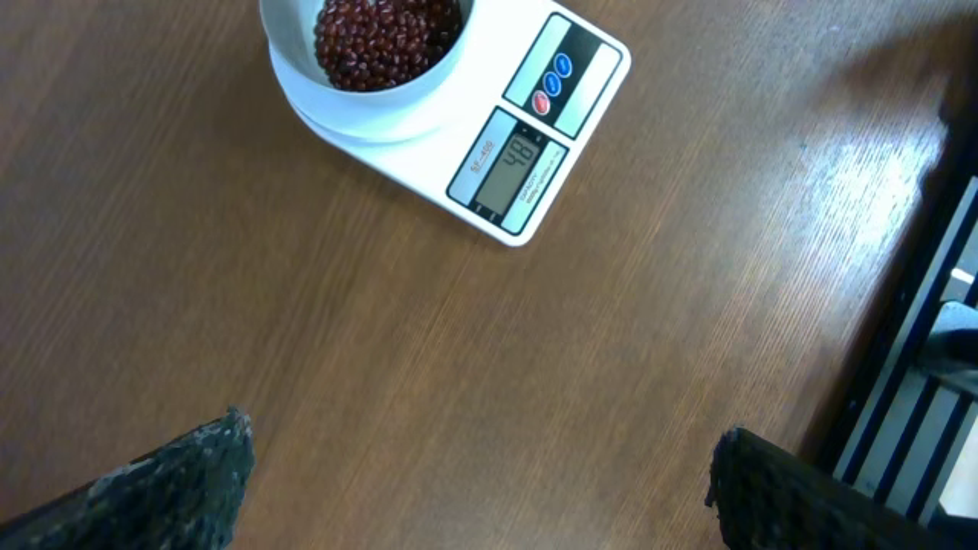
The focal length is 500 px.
The up/down offset of the scale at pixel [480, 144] from the tool axis, in the gripper's frame, is 0.008 metres up.
For the fingertips to be even with the scale, the arm must advance 0.254 metres.
